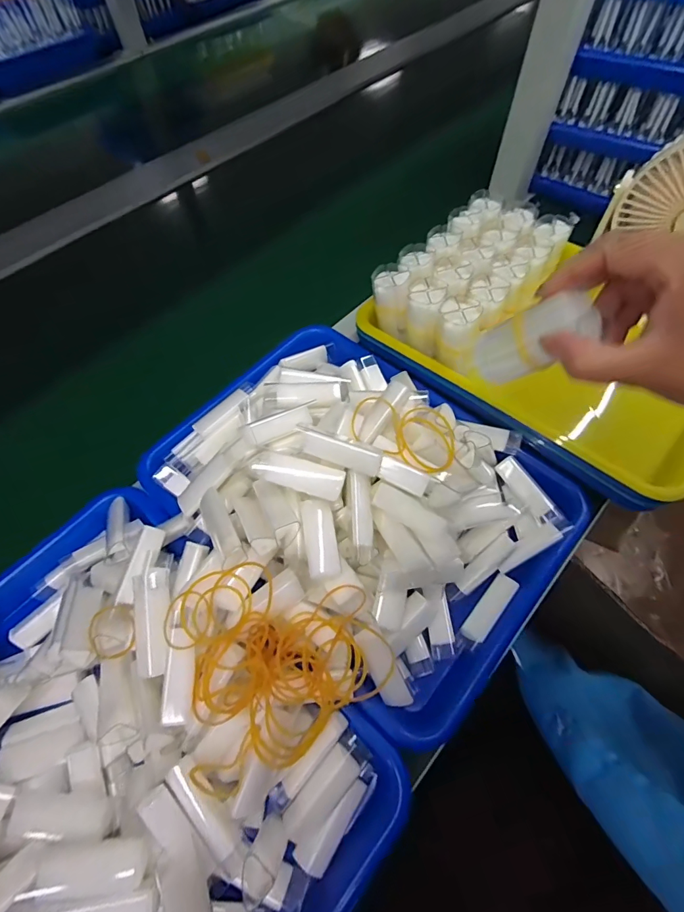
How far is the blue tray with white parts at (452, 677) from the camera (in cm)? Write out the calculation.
Endpoints: (181, 420), (469, 714)
Physical size ≈ 32.9 cm
Size in the image = √((469 − 181)² + (714 − 420)²) = 412 px
Focal length ≈ 420 px
Distance from the camera = focal length × physical size ÷ size in the image = 420 × 32.9 ÷ 412 = 33.5 cm
